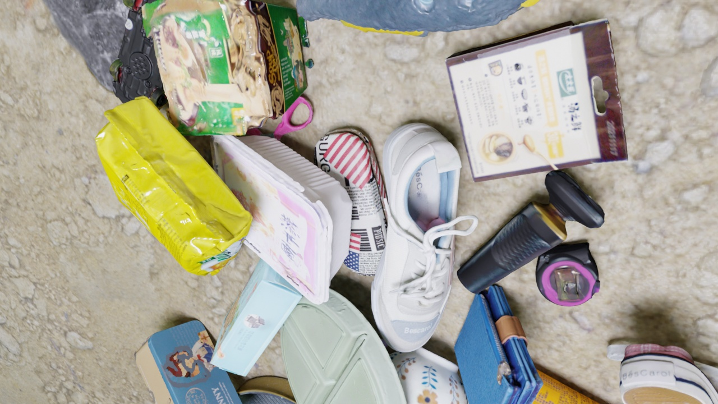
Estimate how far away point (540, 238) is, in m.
0.458
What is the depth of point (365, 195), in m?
0.513
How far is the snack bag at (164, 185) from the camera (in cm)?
54.0
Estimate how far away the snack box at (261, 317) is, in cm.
62.2
